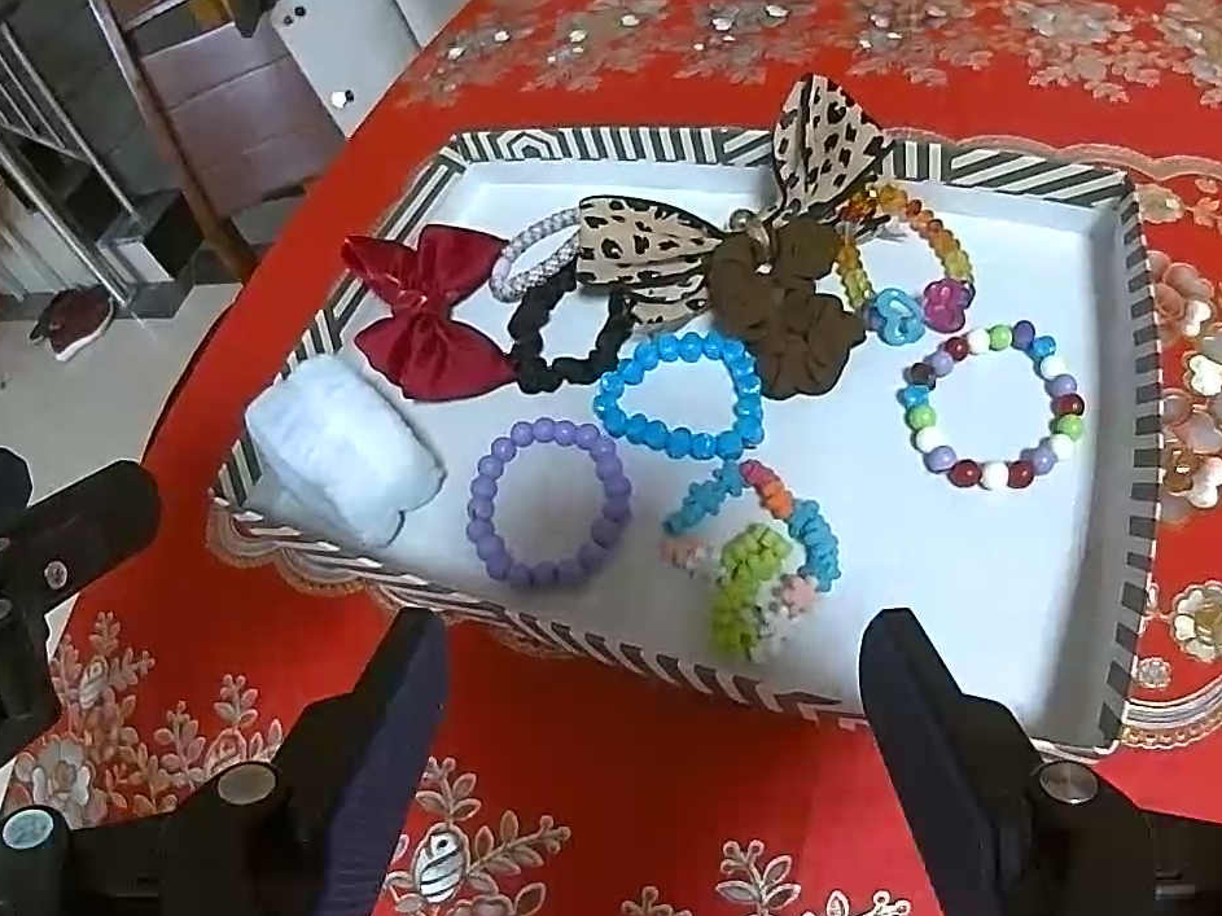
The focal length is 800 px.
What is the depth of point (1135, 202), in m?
0.255
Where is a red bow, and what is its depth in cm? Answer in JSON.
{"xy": [437, 358], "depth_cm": 31.7}
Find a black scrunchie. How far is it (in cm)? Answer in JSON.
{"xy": [538, 375], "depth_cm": 31.7}
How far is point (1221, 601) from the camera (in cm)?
20.4
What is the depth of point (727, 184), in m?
0.354
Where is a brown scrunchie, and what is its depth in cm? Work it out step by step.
Location: (797, 328)
Opposite edges: (720, 330), (834, 295)
Size in the image = √((834 − 720)² + (330 − 295)²) = 119 px
True size ≈ 4.5 cm
Depth = focal length × true size / size in the image = 800 × 4.5 / 119 = 30.3 cm
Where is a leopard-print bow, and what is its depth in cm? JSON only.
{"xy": [645, 246], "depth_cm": 30.5}
